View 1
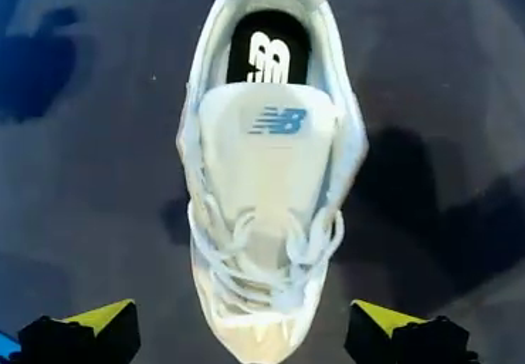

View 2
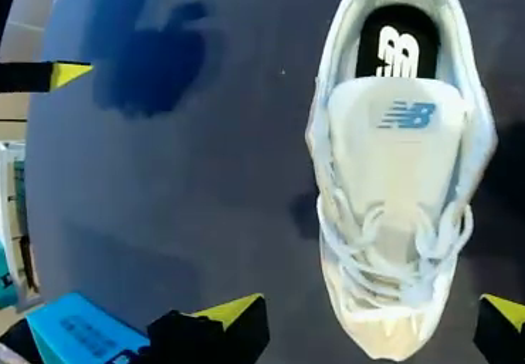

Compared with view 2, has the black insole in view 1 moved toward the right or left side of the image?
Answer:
left
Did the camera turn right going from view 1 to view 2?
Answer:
no
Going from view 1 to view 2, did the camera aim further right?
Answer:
no
